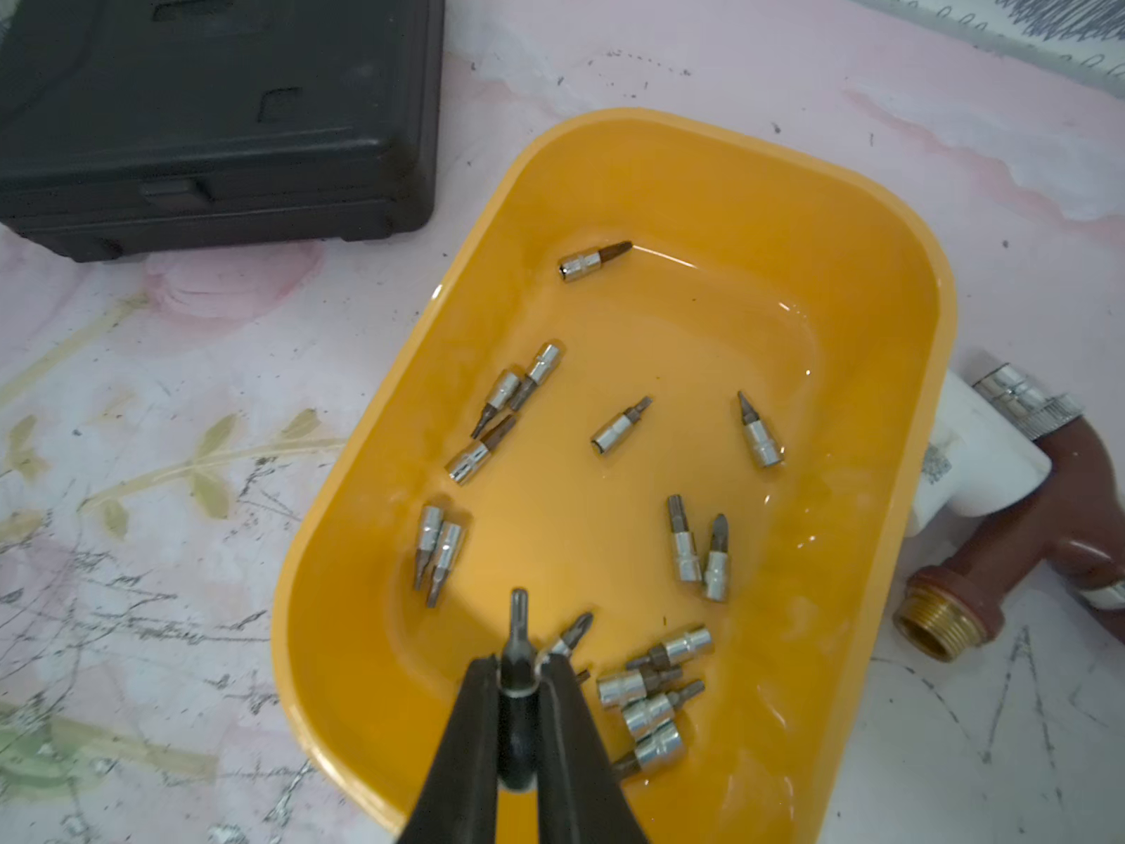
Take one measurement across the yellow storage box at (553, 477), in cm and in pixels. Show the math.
True size ~ 16.6 cm
Opposite edges: (359, 424), (893, 570)
Apparent size = sqrt((893 - 359)**2 + (570 - 424)**2) = 554 px
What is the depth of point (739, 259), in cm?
22.1
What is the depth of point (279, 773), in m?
0.193
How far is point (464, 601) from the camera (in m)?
0.202
